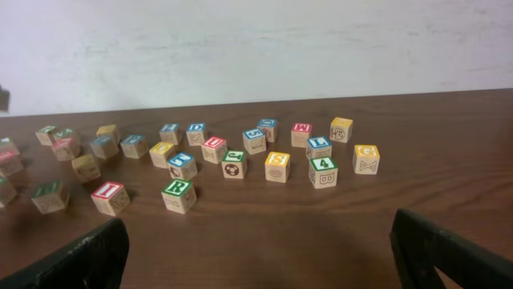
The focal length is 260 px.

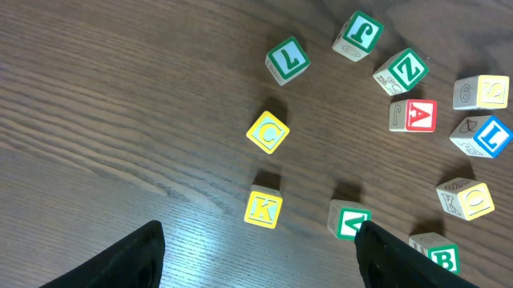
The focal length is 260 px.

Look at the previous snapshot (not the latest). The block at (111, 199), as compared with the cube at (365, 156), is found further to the left in the image.
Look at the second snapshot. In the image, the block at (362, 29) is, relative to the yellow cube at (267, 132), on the right.
